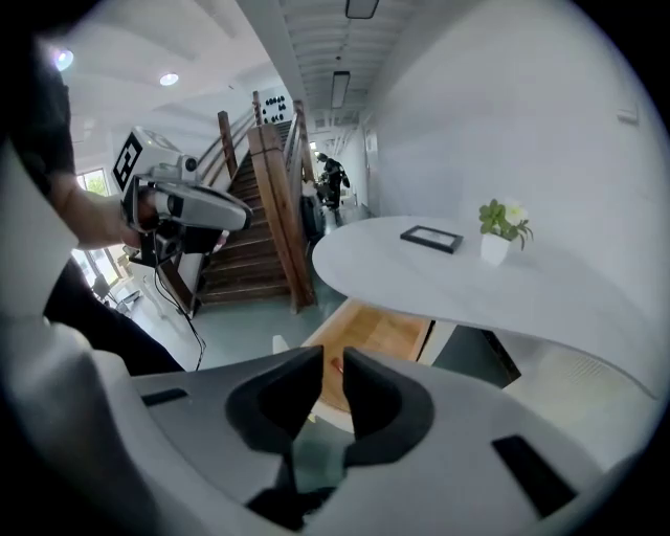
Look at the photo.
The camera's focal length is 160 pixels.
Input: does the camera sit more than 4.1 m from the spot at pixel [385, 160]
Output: No.
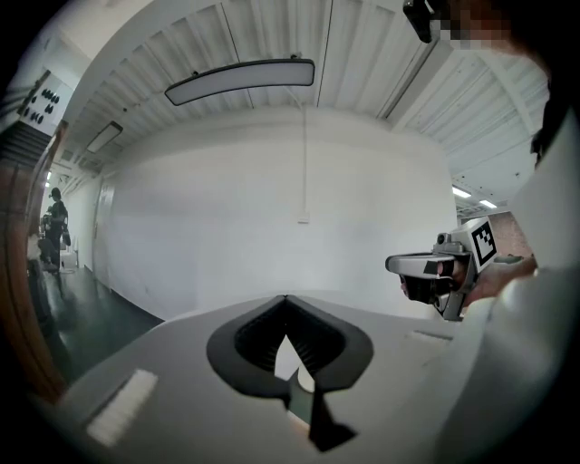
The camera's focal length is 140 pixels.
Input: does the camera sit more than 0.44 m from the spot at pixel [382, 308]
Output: Yes.
